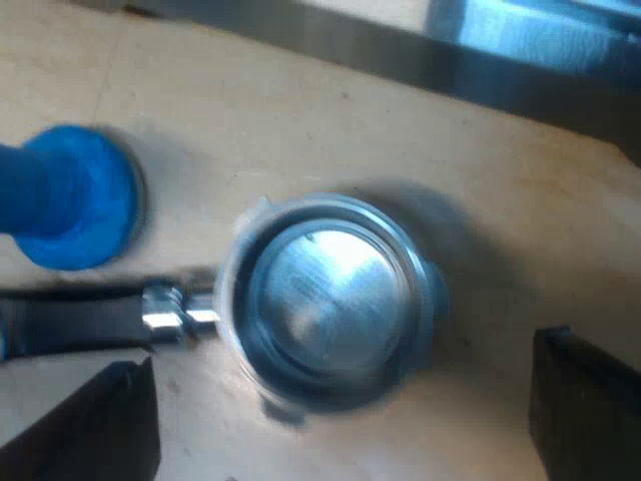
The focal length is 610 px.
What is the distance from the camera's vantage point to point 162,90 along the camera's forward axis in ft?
0.720

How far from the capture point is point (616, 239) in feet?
0.618

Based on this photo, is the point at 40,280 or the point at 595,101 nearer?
the point at 595,101

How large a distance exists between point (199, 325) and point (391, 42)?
0.342 ft

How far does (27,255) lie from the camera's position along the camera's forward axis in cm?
21.6

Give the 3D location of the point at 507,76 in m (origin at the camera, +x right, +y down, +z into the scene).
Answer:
(0.045, -0.044, 0.155)

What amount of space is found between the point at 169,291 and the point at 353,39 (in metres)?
0.098

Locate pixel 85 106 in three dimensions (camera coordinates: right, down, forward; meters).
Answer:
(-0.089, -0.053, 0.226)

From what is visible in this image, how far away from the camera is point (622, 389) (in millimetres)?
80

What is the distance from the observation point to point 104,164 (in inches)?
8.14

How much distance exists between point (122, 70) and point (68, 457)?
0.173 m

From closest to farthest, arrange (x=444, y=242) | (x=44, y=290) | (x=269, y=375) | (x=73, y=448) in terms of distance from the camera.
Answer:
(x=73, y=448) → (x=269, y=375) → (x=444, y=242) → (x=44, y=290)

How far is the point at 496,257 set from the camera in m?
0.195

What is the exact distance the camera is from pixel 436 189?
20.0 centimetres

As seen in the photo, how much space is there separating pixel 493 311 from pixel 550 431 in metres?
0.100

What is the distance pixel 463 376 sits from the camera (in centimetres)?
19.7

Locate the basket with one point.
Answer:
[331, 296]

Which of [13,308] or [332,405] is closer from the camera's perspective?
[332,405]
